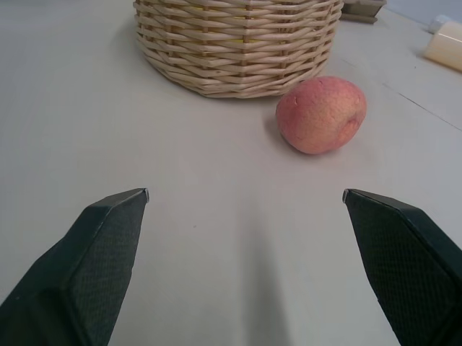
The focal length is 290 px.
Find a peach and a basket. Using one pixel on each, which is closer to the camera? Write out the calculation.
Peach: pixel (321, 113), depth ≈ 19.5 cm
Basket: pixel (228, 48), depth ≈ 21.5 cm
Comparison: 19.5 < 21.5
Closer to the camera: peach
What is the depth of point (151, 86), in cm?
25.8
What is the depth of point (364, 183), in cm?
20.1
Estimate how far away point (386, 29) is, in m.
0.500
